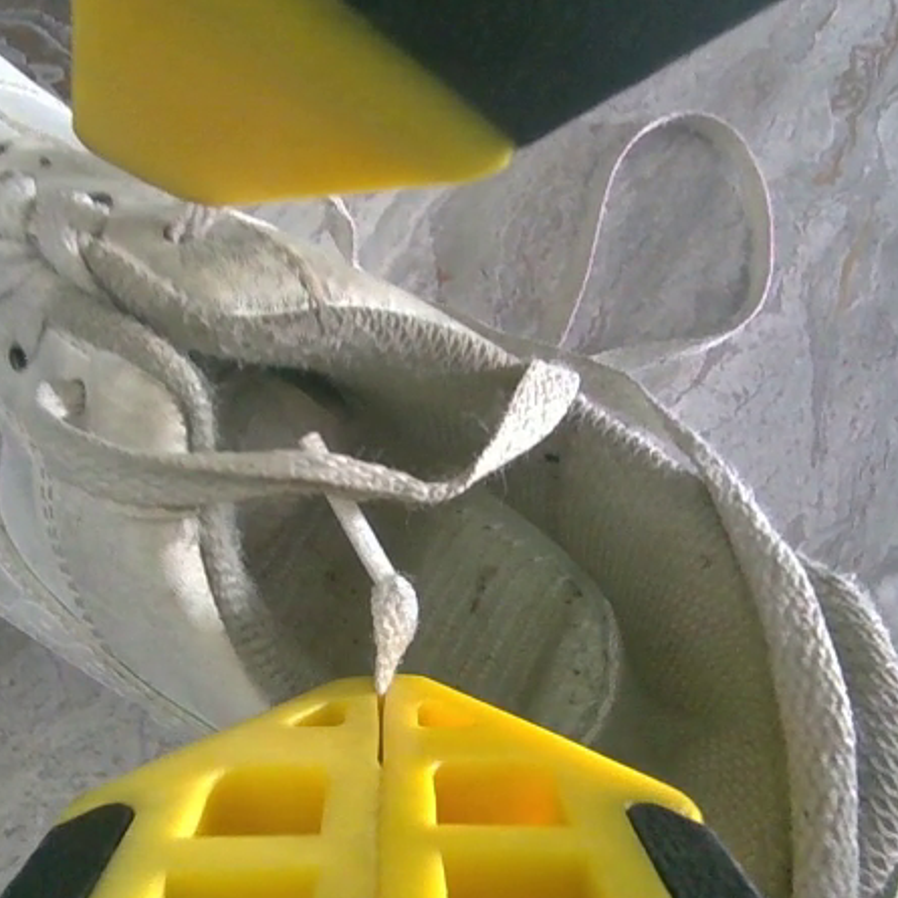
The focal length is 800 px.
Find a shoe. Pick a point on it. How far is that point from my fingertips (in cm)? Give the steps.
Where the fingertips would meet: at (380, 726), depth ~ 9.3 cm
Shoe: at (51, 382), depth ~ 9.5 cm
Forward = object depth - fingertip depth = 9.5 - 9.3 = 0.2 cm
Right of the fingertips ~ -4.0 cm
Down from the fingertips ~ -4.1 cm
Distance = sqrt(forward**2 + right**2 + down**2) = sqrt(0.2**2 + (-4.0)**2 + (-4.1)**2) = 5.7 cm
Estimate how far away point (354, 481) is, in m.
0.091
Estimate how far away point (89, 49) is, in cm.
5.8
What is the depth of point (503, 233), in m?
0.216
